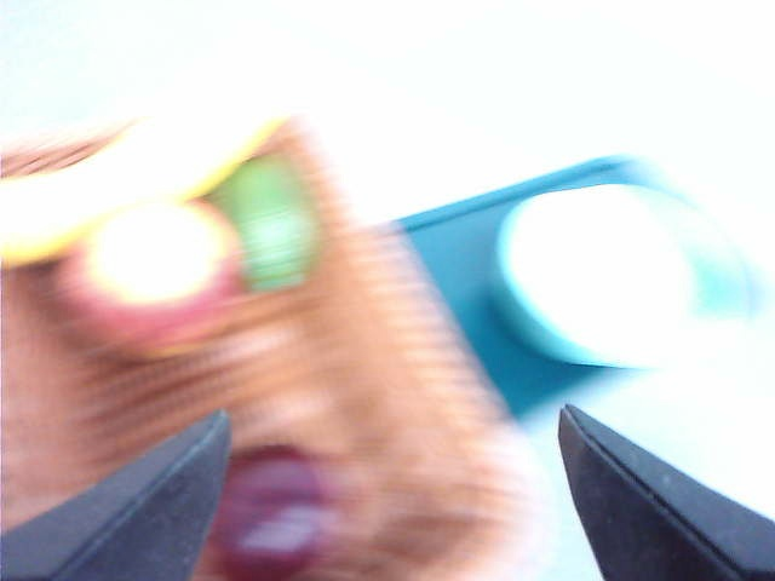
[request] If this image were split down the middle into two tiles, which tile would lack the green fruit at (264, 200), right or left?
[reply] right
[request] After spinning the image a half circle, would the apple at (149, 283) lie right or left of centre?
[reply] right
